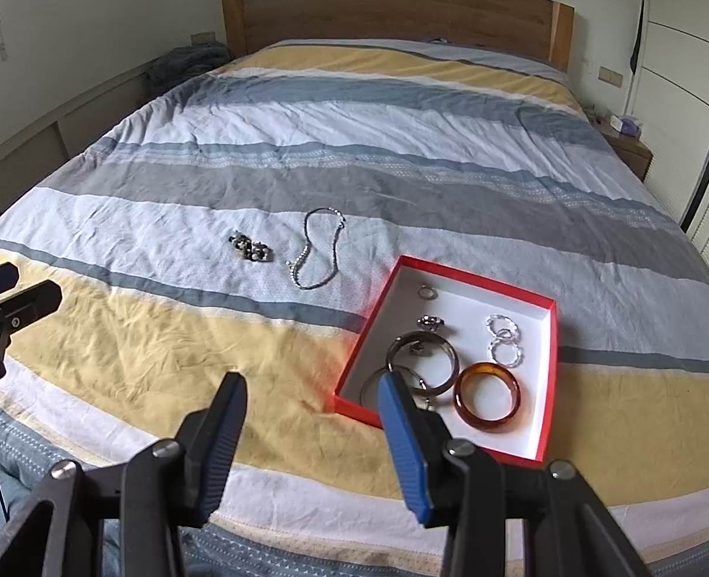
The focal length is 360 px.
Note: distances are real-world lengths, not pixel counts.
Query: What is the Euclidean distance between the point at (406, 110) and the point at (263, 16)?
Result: 124.3 centimeters
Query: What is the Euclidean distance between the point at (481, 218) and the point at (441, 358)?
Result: 27.7 centimeters
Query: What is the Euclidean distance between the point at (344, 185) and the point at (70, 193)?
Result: 60.9 centimeters
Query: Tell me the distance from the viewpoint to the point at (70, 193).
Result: 58.8 centimeters
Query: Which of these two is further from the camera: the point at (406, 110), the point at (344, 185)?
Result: the point at (406, 110)
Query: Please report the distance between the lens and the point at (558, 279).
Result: 45.0 centimeters
